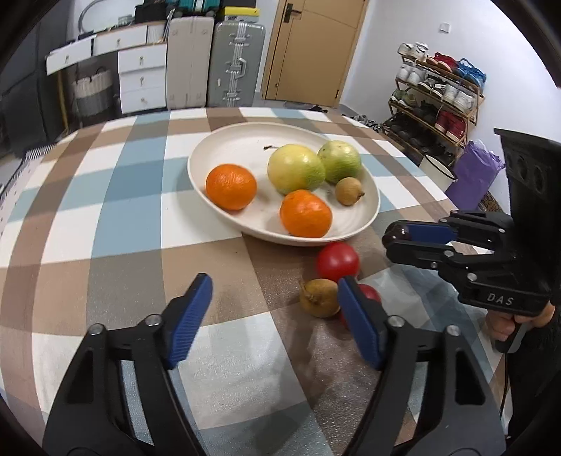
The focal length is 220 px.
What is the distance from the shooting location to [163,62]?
0.991 metres

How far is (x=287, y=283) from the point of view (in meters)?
0.151

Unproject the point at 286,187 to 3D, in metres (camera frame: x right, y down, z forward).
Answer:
(0.011, -0.027, 0.186)

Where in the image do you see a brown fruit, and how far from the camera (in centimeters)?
[317,297], 12.4 centimeters

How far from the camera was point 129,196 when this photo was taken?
17.7 centimetres

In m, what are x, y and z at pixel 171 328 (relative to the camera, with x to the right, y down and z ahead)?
(-0.038, 0.040, 0.066)

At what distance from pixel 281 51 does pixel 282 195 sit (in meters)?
2.066

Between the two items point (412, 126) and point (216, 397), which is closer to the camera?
point (216, 397)

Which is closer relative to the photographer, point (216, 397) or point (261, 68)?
point (216, 397)

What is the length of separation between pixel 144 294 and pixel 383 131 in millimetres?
1857

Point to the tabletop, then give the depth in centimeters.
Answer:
[106, 210], 15.9 centimeters

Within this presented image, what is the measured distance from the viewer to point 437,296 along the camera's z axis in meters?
0.160

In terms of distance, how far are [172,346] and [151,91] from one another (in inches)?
63.91

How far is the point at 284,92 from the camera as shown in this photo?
1.929m

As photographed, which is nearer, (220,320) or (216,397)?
(216,397)

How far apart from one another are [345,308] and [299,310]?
4.7 centimetres

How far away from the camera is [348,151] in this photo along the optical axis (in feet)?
0.690

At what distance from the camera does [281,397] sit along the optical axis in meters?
0.094

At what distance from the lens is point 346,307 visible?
0.315ft
